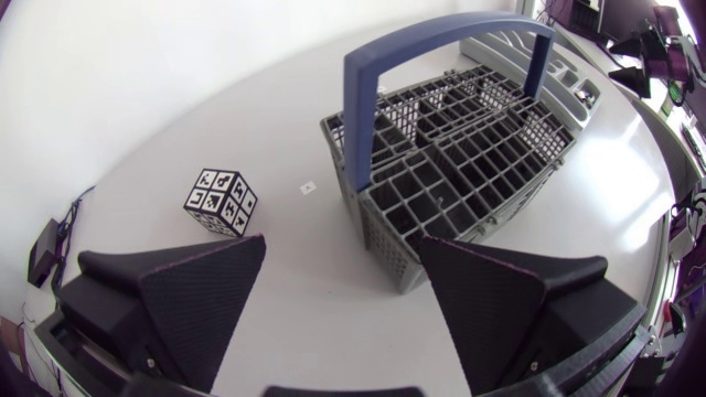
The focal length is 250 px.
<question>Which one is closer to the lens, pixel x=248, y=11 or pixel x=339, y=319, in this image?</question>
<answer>pixel x=339, y=319</answer>
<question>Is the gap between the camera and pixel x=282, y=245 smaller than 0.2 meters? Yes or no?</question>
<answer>no</answer>
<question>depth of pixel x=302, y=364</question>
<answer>0.20 meters</answer>
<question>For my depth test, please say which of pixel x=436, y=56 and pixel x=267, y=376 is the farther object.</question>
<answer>pixel x=436, y=56</answer>
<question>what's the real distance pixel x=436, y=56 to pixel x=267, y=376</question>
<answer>0.64 meters</answer>
